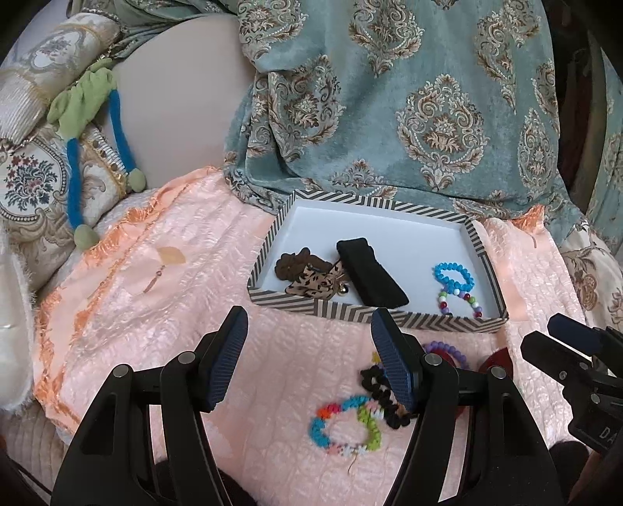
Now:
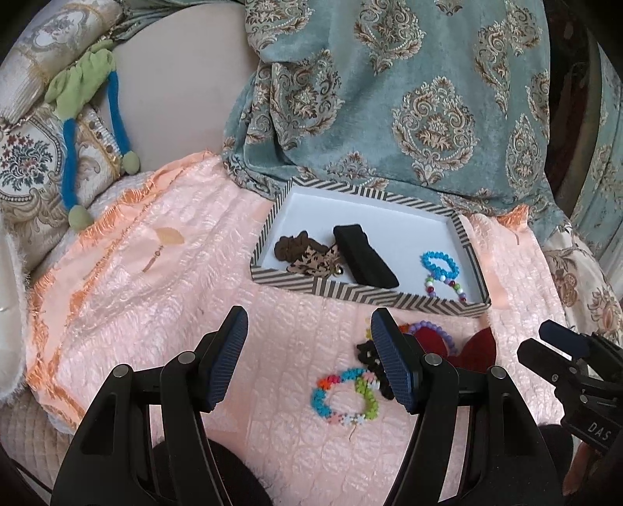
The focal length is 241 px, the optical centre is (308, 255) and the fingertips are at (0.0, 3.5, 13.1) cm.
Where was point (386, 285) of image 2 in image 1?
[393, 304]
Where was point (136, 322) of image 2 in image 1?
[135, 345]
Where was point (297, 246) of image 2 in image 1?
[298, 264]
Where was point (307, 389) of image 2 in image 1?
[306, 418]
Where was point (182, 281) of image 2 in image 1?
[179, 303]
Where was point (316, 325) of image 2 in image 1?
[318, 349]
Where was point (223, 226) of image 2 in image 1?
[223, 244]
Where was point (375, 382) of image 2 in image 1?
[378, 411]
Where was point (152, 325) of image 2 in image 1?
[150, 349]
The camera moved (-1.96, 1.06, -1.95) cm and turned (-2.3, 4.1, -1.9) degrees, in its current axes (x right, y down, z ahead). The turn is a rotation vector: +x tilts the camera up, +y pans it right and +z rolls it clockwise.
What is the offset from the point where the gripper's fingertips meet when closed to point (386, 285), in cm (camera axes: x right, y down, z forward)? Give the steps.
In image 1: (393, 304)
Lens distortion: too large to triangulate
Depth by eye: about 28.6 cm
Right of the camera: about 9.6 cm
Down from the camera: about 3.8 cm
Offset = (right, down, depth) - fingertips = (9.6, 3.8, 28.6) - (0.0, 3.5, 13.1) = (9.6, 0.3, 15.5) cm
Between the fingers? no
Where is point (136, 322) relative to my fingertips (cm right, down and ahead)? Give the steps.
In image 1: (135, 345)
Lens distortion: too large to triangulate
Depth by eye: about 22.1 cm
Right of the camera: about -20.2 cm
Down from the camera: about 7.9 cm
Offset = (right, down, depth) - fingertips = (-20.2, 7.9, 22.1) - (0.0, 3.5, 13.1) = (-20.2, 4.4, 9.0) cm
Between the fingers? no
